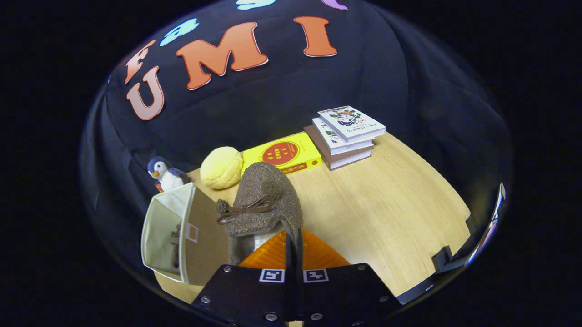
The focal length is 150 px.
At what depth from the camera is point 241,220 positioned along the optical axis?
0.439 ft

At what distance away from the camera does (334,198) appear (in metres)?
0.37

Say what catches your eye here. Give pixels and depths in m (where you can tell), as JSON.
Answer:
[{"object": "fuzzy brown shoe", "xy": [266, 200], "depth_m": 0.149}, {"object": "yellow plush ball", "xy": [222, 168], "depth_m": 0.412}, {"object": "yellow book", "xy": [284, 154], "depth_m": 0.488}, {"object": "toy penguin", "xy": [164, 175]}, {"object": "wooden table", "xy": [386, 204], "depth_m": 0.318}, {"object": "beige storage box", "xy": [166, 233]}]

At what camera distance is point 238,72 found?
17.16 inches

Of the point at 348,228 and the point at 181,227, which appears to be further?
the point at 348,228

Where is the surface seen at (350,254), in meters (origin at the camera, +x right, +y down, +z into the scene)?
(0.114, 0.200, 0.242)

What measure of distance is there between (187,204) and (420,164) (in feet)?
2.21

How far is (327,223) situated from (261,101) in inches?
22.34

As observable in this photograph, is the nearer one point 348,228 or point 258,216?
point 258,216

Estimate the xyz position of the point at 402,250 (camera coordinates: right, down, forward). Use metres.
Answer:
(0.232, 0.202, 0.209)

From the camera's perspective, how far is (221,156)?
1.390 feet

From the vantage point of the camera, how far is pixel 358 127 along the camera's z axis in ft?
1.42

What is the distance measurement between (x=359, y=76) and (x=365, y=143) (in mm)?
446

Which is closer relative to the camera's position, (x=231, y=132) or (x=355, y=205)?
(x=355, y=205)

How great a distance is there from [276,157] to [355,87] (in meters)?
0.56

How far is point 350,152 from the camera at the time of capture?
44.3cm

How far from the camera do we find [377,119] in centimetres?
70.7

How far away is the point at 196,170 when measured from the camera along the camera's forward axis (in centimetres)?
59.2
